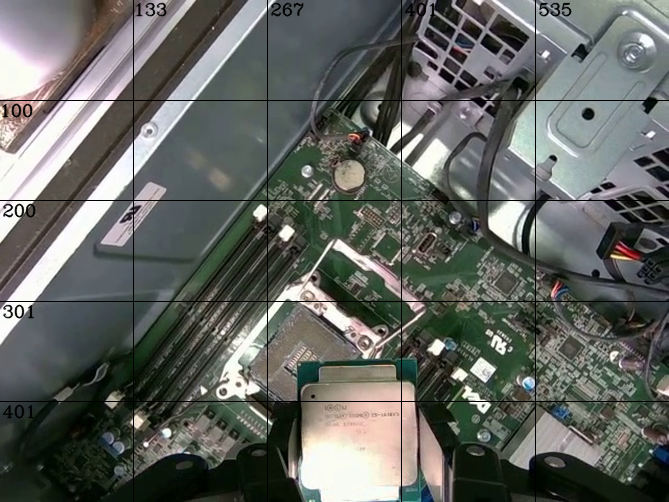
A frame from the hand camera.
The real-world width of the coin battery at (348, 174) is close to 1.9 centimeters.
